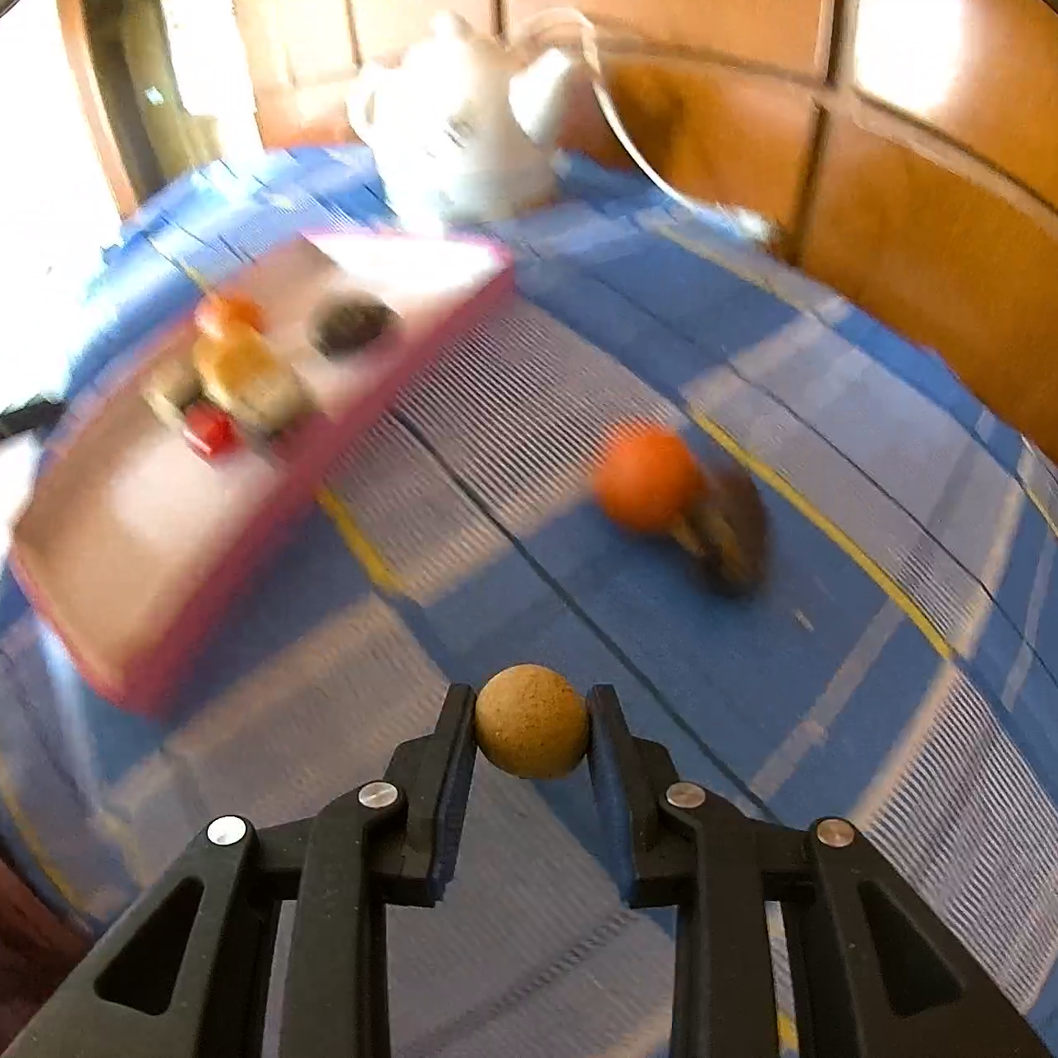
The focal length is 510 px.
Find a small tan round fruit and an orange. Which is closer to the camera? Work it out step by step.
Small tan round fruit: at (533, 726), depth ≈ 10.4 cm
Orange: at (647, 477), depth ≈ 16.8 cm
Depths: 10.4 < 16.8
Closer: small tan round fruit
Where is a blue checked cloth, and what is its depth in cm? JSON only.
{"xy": [953, 666], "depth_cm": 15.5}
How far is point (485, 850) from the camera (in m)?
0.135
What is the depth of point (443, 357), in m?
0.240
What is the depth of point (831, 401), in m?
0.228
